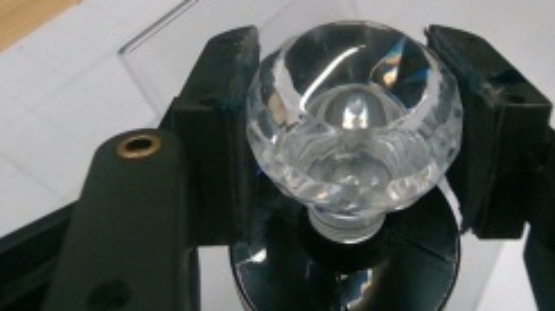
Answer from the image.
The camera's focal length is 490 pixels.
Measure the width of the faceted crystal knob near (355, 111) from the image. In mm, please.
About 40 millimetres, judging by the image.
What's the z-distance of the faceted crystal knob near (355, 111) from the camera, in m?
0.091 metres from the camera.
